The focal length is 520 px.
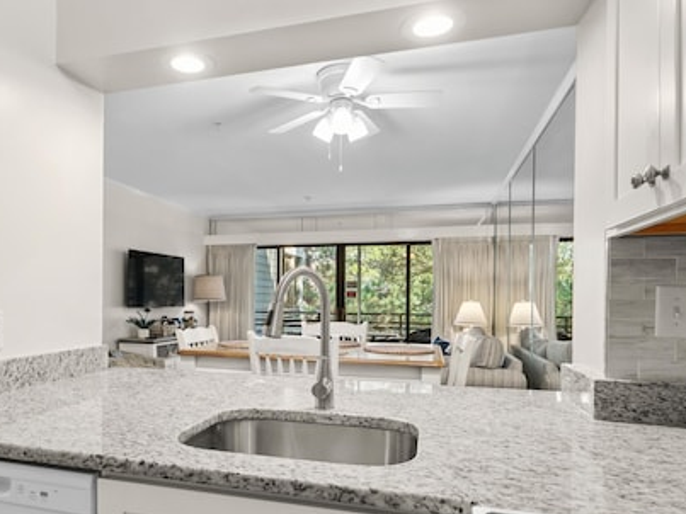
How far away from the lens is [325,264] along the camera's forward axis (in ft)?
24.8

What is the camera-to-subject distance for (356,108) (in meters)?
3.30

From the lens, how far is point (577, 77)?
1.65m

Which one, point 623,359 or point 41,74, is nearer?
point 623,359

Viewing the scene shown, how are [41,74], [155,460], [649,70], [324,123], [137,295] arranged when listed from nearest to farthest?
[155,460] → [649,70] → [41,74] → [324,123] → [137,295]

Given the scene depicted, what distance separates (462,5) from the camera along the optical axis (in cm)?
145

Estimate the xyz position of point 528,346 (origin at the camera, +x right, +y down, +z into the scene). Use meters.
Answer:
(1.15, 0.57, 3.44)

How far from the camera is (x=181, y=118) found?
11.6 feet

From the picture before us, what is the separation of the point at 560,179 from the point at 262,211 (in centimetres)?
542

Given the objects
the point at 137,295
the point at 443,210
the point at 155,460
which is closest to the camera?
the point at 155,460

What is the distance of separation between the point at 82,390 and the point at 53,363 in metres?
0.21

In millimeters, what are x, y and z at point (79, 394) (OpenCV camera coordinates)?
(-779, 403, 1432)

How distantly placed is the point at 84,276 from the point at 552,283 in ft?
6.72

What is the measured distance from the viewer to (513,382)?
8.03 feet

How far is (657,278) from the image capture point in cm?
136

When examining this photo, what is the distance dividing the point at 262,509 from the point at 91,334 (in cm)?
126

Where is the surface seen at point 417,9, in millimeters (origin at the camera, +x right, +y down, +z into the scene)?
(184, -640, 1451)

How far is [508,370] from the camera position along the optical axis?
2625 millimetres

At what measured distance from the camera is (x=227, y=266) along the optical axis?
24.5 ft

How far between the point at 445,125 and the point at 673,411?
9.54 feet

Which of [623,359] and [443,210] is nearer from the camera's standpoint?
[623,359]

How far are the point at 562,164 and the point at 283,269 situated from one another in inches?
227

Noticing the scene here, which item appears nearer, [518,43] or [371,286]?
[518,43]
